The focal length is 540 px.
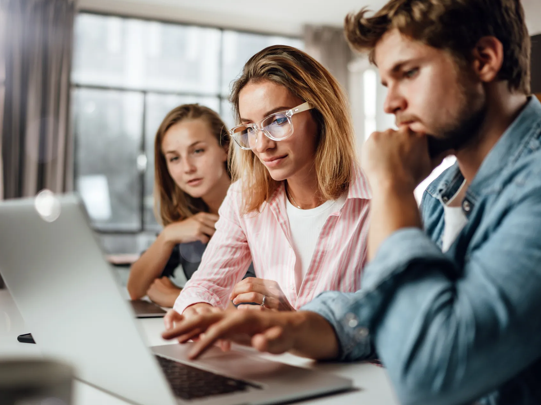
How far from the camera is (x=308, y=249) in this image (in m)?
1.44

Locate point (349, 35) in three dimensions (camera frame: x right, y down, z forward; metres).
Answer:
(0.14, -0.29, 0.93)

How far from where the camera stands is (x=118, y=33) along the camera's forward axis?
516cm

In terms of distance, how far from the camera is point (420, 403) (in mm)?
573

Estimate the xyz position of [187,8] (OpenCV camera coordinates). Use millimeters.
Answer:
(-796, -1879, 5232)

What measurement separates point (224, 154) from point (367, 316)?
148 centimetres

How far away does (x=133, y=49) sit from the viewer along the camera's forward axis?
5201 mm

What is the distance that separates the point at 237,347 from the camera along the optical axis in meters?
0.90

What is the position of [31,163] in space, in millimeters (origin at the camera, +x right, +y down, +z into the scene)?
(-2046, -338, 4704)

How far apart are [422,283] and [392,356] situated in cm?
9

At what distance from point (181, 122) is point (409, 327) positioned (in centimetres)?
161

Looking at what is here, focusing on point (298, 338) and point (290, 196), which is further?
point (290, 196)

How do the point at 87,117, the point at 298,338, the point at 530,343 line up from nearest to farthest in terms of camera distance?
the point at 530,343 → the point at 298,338 → the point at 87,117

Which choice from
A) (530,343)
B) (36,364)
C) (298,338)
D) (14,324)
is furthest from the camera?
(14,324)

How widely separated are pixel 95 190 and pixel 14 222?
4624 mm

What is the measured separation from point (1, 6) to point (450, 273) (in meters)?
5.01

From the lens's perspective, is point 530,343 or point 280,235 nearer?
point 530,343

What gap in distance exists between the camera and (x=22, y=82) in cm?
472

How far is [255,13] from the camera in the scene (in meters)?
5.30

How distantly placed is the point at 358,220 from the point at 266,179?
0.32 metres

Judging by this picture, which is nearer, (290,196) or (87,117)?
(290,196)

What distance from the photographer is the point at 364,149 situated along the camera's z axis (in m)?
0.80

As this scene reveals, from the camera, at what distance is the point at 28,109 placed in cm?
470
